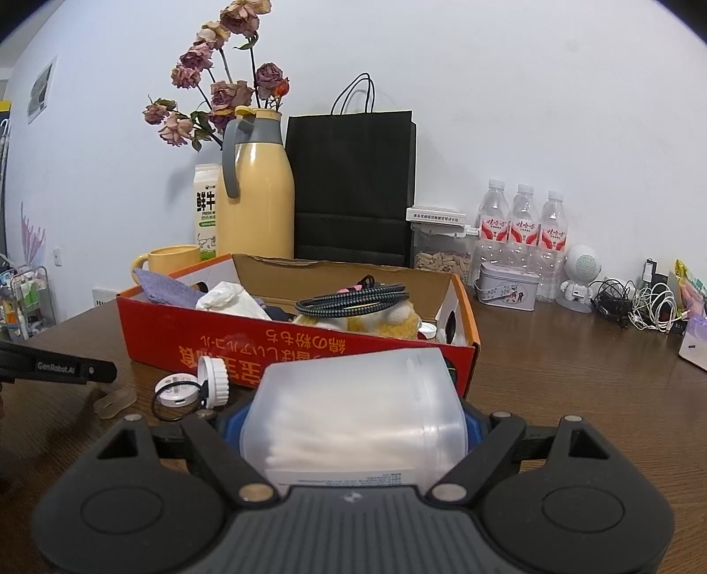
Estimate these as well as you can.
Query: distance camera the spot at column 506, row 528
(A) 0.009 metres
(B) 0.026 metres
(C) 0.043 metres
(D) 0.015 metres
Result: C
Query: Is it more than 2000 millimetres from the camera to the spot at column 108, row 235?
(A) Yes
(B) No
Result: B
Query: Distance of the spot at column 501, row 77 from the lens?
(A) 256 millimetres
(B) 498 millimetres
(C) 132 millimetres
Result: B
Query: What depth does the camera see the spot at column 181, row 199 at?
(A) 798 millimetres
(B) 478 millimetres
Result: A
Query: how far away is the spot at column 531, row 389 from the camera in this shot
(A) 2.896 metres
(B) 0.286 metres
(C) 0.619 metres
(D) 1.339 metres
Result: B
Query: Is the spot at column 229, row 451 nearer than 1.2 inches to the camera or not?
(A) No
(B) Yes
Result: A
